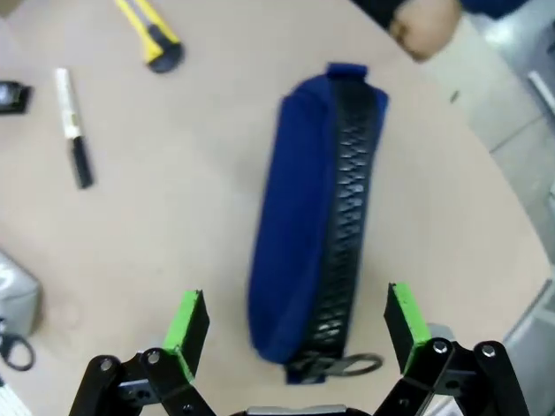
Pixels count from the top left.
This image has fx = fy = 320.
**Question:** I need to know if the spot at pixel (254, 71) is closer than 400 mm to the camera. Reply YES or NO.
**Answer:** YES

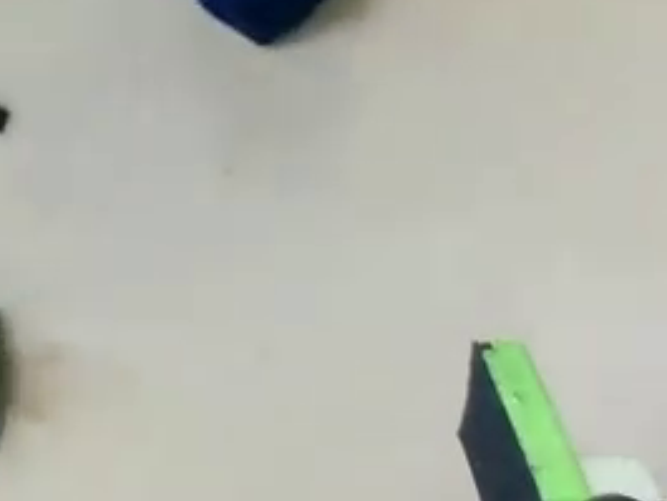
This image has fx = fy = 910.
**Question:** I need to know if the spot at pixel (109, 172) is closer than 1000 mm to the camera. Reply YES or NO.
**Answer:** YES

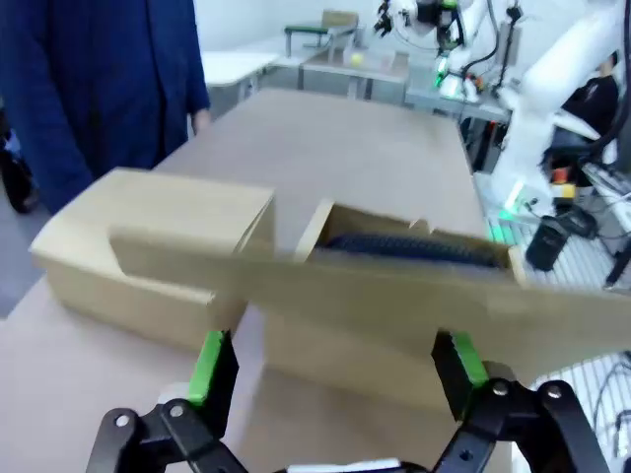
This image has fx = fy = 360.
**Question:** I need to know if the spot at pixel (295, 158) is closer than 400 mm to the camera. Reply YES or NO.
**Answer:** NO

